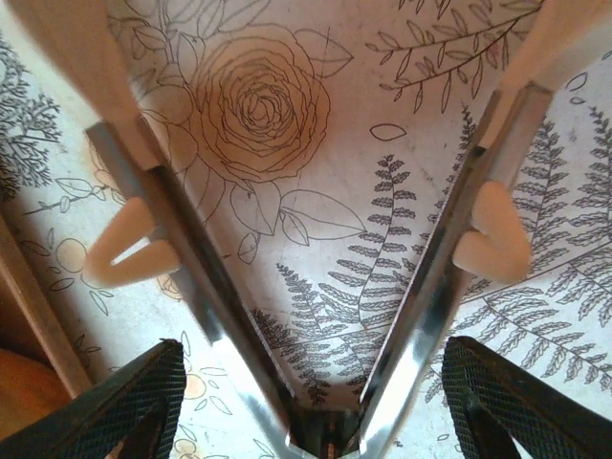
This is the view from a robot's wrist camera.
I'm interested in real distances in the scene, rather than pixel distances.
<question>Tell me the distance between the spot at x=360, y=120 and the spot at x=40, y=299. Roughly is fine.</question>
<answer>11 centimeters</answer>
<question>Which has the larger distance to the camera, the spot at x=110, y=291 or the spot at x=148, y=186?</question>
<answer>the spot at x=110, y=291</answer>
<question>Is the spot at x=360, y=120 farther from the camera than the spot at x=72, y=264, or is it the other way around?</question>
<answer>the spot at x=72, y=264</answer>
<question>In this picture, how far from the camera is the spot at x=391, y=115? Roughly is fine.</question>
<answer>10 centimeters</answer>
<question>Find the depth of the spot at x=40, y=299. Roughly is fine.</question>
<answer>12 centimeters</answer>
<question>depth from camera for the spot at x=227, y=297
Roughly is fine.</question>
<answer>11 centimeters</answer>
<question>Report the point-to-point distance between the spot at x=148, y=186 and the spot at x=110, y=291. Roughly is fine.</question>
<answer>5 centimeters</answer>
<question>Estimate how far the spot at x=391, y=115 lies from the spot at x=72, y=264 in the physical scene. Roughly is fine.</question>
<answer>11 centimeters</answer>
